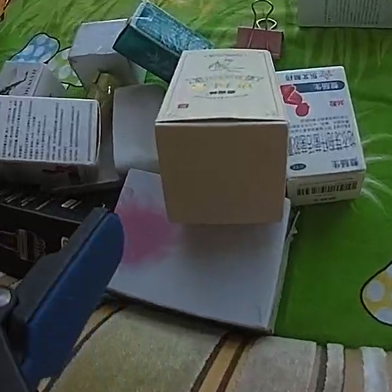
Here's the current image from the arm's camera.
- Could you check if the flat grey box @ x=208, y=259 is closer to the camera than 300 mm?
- Yes
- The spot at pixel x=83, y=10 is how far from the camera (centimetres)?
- 33.3 cm or so.
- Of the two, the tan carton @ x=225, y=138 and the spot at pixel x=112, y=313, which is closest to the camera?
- The nearer one is the tan carton @ x=225, y=138.
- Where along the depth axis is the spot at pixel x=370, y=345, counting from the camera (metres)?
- Approximately 0.191 m.
